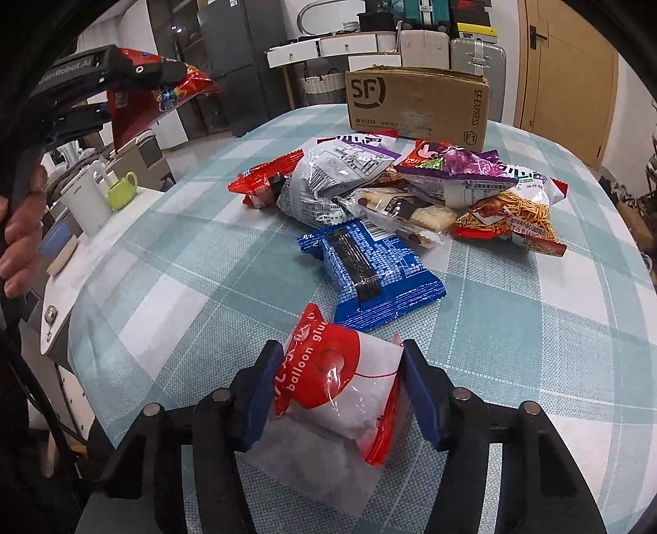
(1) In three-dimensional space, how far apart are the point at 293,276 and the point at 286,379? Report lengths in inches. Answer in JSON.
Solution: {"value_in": 3.8}
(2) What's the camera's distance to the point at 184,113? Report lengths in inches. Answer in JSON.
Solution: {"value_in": 84.8}
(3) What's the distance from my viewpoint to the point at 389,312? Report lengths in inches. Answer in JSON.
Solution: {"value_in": 5.6}
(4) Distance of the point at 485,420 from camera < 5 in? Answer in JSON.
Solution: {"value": true}
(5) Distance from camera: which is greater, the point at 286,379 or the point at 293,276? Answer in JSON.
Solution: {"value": "point at 293,276"}
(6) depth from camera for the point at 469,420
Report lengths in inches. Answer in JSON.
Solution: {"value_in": 2.4}
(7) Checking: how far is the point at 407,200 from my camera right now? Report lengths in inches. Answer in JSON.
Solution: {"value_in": 6.5}
